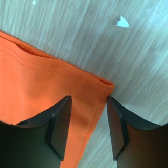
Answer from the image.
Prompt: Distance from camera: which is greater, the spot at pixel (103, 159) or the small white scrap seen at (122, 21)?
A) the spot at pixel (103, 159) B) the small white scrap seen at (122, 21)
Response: A) the spot at pixel (103, 159)

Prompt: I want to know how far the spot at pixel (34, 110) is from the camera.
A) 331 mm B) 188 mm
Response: B) 188 mm

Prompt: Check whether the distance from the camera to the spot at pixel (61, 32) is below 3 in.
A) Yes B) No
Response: B) No

